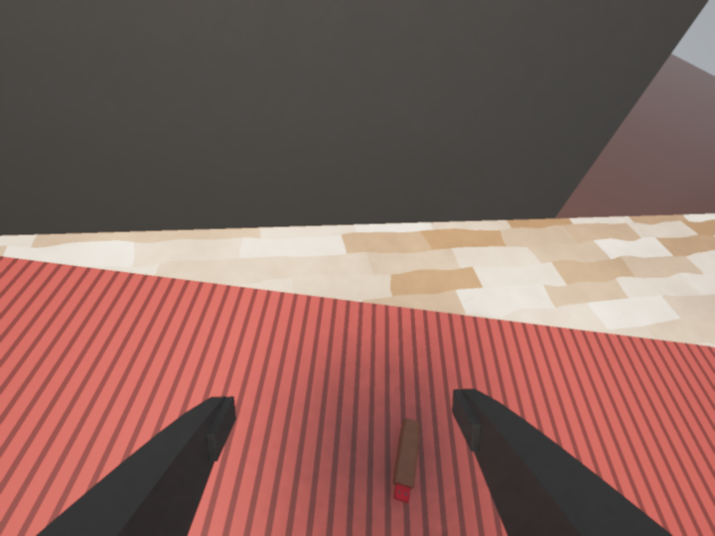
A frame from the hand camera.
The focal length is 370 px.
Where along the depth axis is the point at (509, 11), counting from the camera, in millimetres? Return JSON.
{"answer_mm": 520}

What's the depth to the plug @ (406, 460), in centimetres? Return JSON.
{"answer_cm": 20.2}

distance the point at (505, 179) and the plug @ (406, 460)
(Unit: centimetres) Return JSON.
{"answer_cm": 68.7}

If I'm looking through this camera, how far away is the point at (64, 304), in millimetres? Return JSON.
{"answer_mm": 242}

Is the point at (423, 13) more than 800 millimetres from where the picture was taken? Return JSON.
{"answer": false}

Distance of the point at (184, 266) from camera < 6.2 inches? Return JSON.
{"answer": false}

